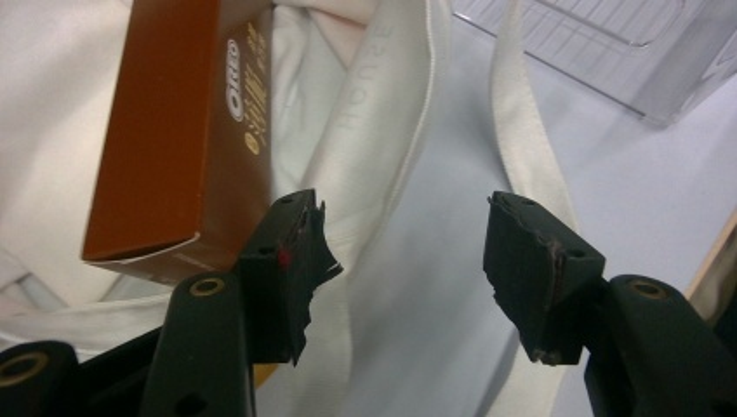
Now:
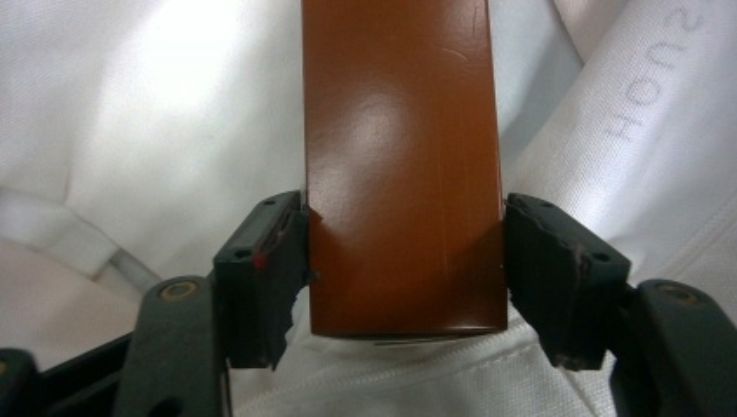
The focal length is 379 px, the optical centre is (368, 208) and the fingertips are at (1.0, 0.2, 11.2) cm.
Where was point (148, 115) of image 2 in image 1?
[64, 177]
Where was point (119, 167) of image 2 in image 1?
[38, 211]
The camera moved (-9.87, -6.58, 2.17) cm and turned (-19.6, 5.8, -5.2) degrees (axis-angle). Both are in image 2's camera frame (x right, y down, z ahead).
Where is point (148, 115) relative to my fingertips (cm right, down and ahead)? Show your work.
In image 1: (64, 177)
Lens distortion: small
With the camera's turn undone = (64, 177) rotated by (19.6, -5.8, 5.2) degrees = (-35, -11)
Parallax in x = -35 - 148 = -183 px
Pixels from centre = -35 - 368 = -403 px
Depth = (focal length * move right - pixels from centre * move ahead) / parallax = (379 * (-9.87) - (-403) * 2.17) / (-183) = (-3740.73 - (-874.51)) / (-183) = -2866.22 / (-183) = 15.7 cm
Right of the camera ≈ -9.3 cm
Down from the camera ≈ -3.9 cm
From the fingertips = (right, down, depth) - fingertips = (-9.3, -3.9, 15.7) - (1.0, 0.2, 11.2) = (-10.3, -4.1, 4.5) cm
Would the fingertips close on that exact spot? no
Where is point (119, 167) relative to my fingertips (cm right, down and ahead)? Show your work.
In image 1: (38, 211)
Lens distortion: small
With the camera's turn undone = (38, 211) rotated by (19.6, -5.8, 5.2) degrees = (-59, 30)
Parallax in x = -59 - 119 = -178 px
Pixels from centre = -59 - 368 = -427 px
Depth = (focal length * move right - pixels from centre * move ahead) / parallax = (379 * (-9.87) - (-427) * 2.17) / (-178) = (-3740.73 - (-926.59)) / (-178) = -2814.14 / (-178) = 15.8 cm
Right of the camera = (x - centre x) * depth / focal length = (119 - 368) * 15.8 / 379 = -10.4 cm
Down from the camera = (y - centre y) * depth / focal length = (167 - 208) * 15.8 / 379 = -1.7 cm
From the fingertips = (right, down, depth) - fingertips = (-10.4, -1.7, 15.8) - (1.0, 0.2, 11.2) = (-11.4, -1.9, 4.6) cm
Would the fingertips close on that exact spot? no
